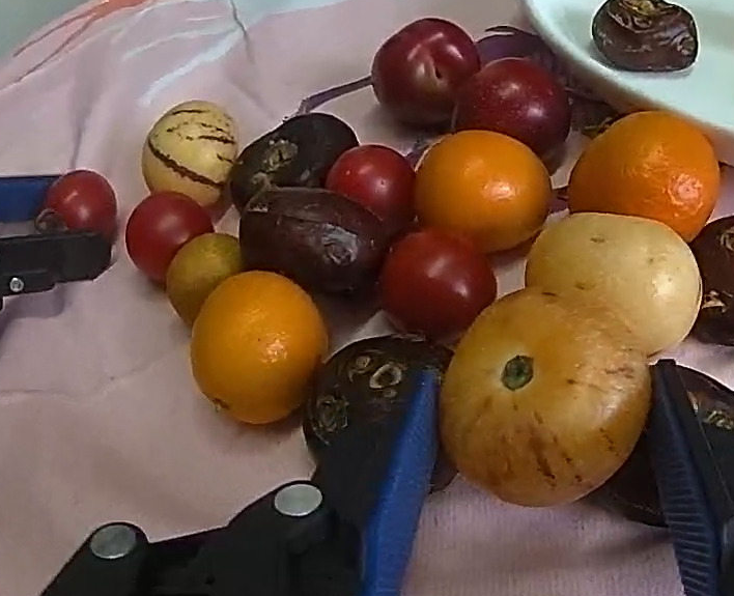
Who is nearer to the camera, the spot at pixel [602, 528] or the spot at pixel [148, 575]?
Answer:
The spot at pixel [148, 575].
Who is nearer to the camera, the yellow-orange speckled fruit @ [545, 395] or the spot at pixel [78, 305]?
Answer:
The yellow-orange speckled fruit @ [545, 395].
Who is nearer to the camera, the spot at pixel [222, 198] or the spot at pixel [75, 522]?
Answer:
The spot at pixel [75, 522].
